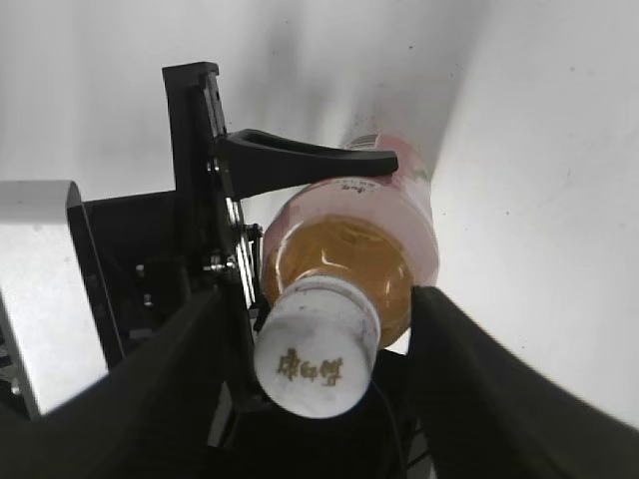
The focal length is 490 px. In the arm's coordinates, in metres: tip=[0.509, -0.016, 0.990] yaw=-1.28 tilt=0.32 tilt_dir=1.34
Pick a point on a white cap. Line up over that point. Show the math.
White cap: pixel (318, 339)
Going straight down, the gripper lands at: (317, 323)
Error right in the image ~ 0.004 m
Error up in the image ~ 0.002 m
Image right, in the arm's axes = (cos(yaw), sin(yaw)) = (cos(-1.28), sin(-1.28)) = (0.287, -0.958)
Image up, in the arm's axes = (-sin(yaw), cos(yaw)) = (0.958, 0.287)
Move = error right * image right + error up * image up = 0.004 * (0.287, -0.958) + 0.002 * (0.958, 0.287) = (0.003, -0.003) m
Target = tip + move = (0.509, -0.016) + (0.003, -0.003) = (0.512, -0.019) m
Length of the move = sqrt(0.003**2 + (-0.003)**2) = 0.004 m
Lined up to begin with (within 0.02 m)? 0.004 < 0.02, so yes
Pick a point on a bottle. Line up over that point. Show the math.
Bottle: pixel (349, 244)
Going straight down, the gripper lands at: (317, 323)
Error right in the image ~ 0.003 m
Error up in the image ~ 0.013 m
Image right, in the arm's axes = (cos(yaw), sin(yaw)) = (cos(-1.28), sin(-1.28)) = (0.287, -0.958)
Image up, in the arm's axes = (-sin(yaw), cos(yaw)) = (0.958, 0.287)
Move = error right * image right + error up * image up = 0.003 * (0.287, -0.958) + 0.013 * (0.958, 0.287) = (0.013, 0.001) m
Target = tip + move = (0.509, -0.016) + (0.013, 0.001) = (0.522, -0.015) m
Length of the move = sqrt(0.013**2 + 0.001**2) = 0.013 m
Lined up to begin with (within 0.02 m)? 0.013 < 0.02, so yes
